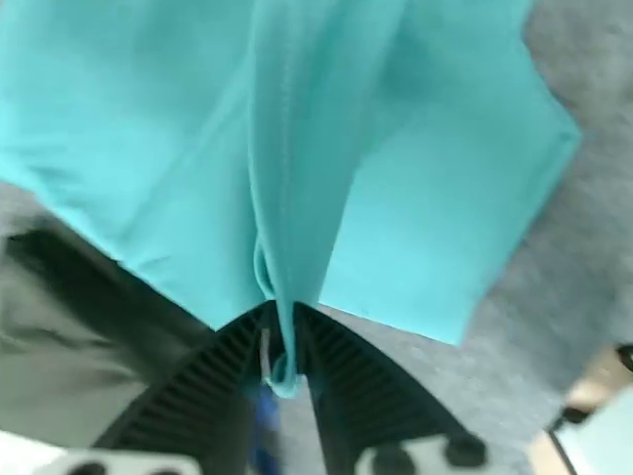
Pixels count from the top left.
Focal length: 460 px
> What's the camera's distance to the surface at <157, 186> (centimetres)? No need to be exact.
The depth is 19 cm.
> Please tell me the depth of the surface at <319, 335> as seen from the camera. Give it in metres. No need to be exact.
Maybe 0.12 m.
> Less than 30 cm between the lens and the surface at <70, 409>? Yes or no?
yes
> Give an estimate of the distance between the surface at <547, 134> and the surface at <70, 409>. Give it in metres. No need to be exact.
That's roughly 0.22 m.
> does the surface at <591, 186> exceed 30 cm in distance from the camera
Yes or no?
no
